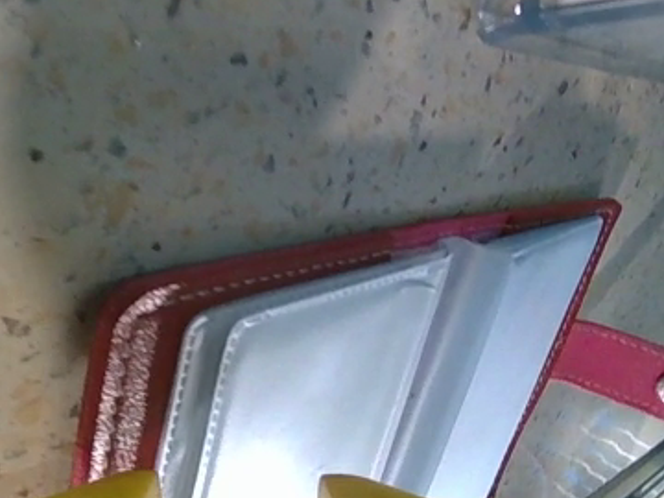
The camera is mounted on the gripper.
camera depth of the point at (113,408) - 8.8 centimeters
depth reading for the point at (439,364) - 15.0 centimeters
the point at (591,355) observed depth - 22.8 centimeters
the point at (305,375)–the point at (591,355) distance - 14.1 centimeters
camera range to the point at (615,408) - 33.9 centimeters
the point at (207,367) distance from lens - 9.5 centimeters
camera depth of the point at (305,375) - 11.4 centimeters
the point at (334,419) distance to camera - 12.8 centimeters
